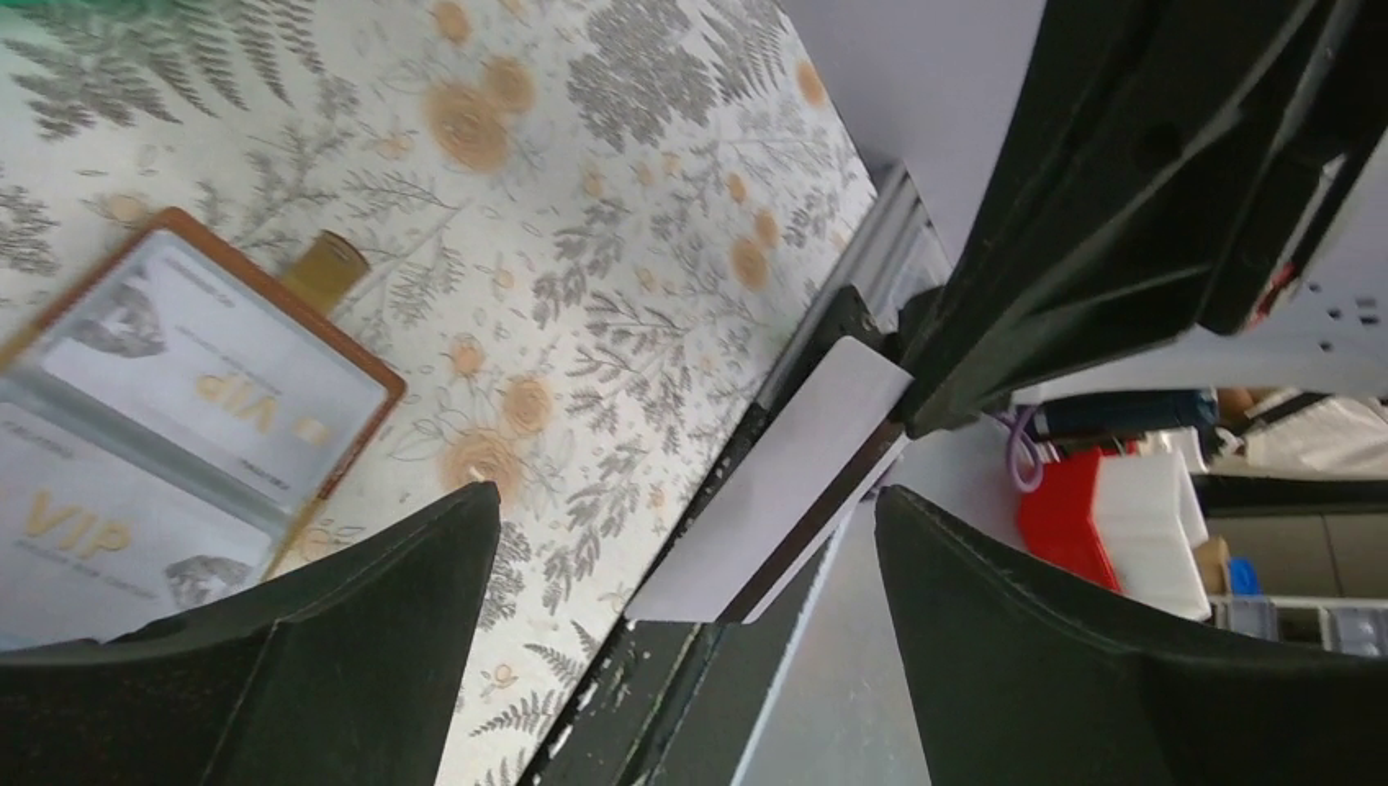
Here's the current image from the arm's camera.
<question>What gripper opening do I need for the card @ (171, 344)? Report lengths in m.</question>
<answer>~0.057 m</answer>
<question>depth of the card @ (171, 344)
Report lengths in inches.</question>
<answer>~9.2 in</answer>
